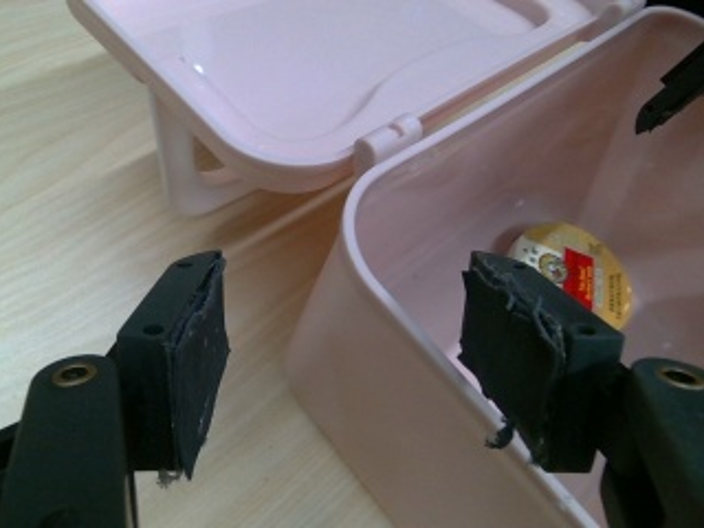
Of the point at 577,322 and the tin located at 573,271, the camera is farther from the tin located at 573,271.
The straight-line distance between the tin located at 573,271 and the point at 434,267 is 74 millimetres.
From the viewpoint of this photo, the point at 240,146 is 138 millimetres away.
